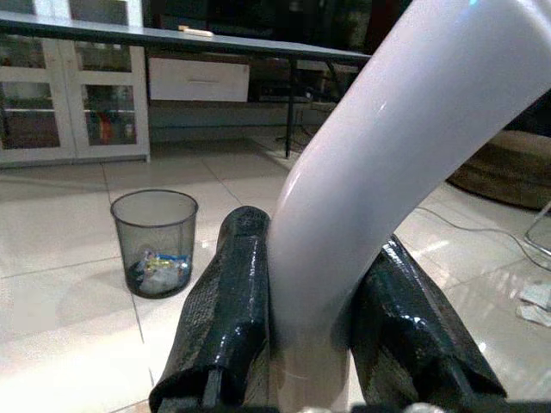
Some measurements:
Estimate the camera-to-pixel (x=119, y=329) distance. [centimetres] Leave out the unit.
84.5
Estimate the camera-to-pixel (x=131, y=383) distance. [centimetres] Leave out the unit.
73.3
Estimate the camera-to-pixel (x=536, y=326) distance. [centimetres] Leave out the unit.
101.7
